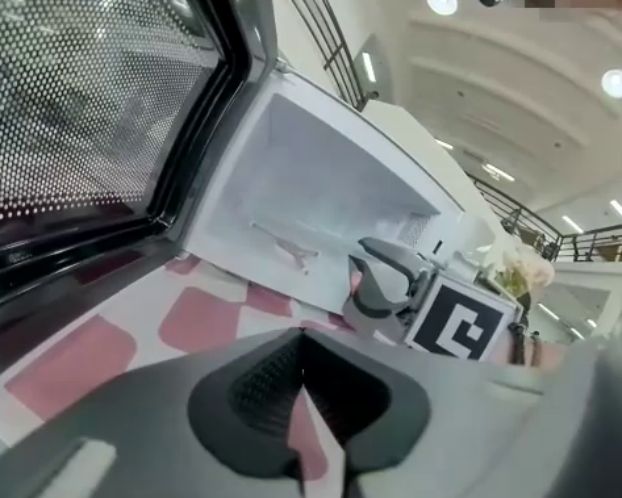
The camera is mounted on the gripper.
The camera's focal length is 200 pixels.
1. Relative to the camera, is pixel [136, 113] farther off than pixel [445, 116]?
No
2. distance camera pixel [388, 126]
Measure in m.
~2.198 m
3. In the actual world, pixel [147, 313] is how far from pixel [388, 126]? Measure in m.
~2.861 m
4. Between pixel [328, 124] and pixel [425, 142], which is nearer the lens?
Pixel [328, 124]
